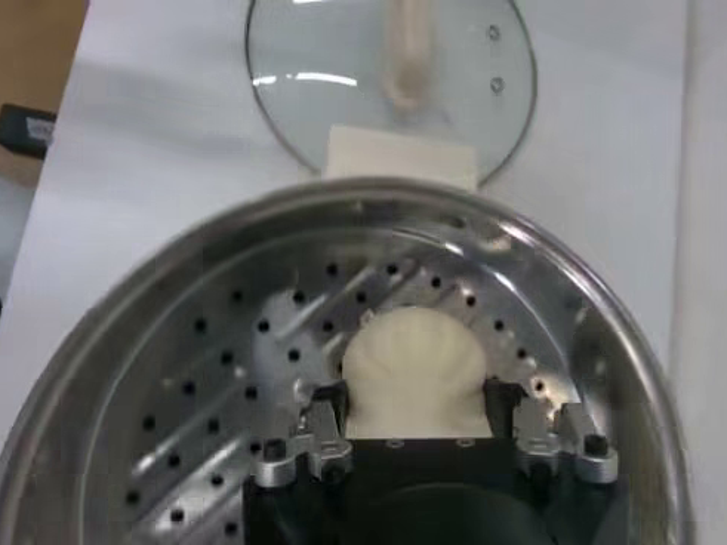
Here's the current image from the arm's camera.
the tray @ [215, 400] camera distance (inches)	10.4
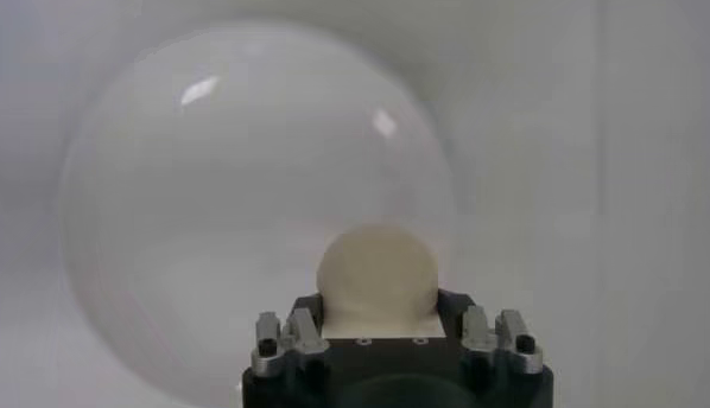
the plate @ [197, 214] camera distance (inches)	12.5
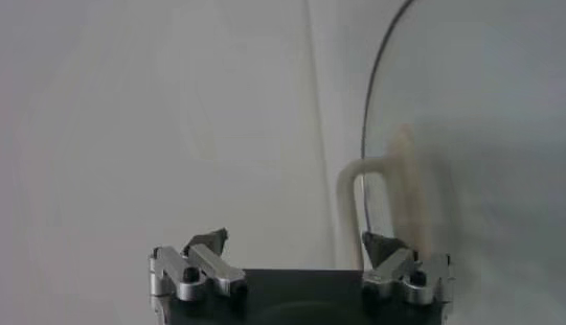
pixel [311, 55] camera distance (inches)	20.0
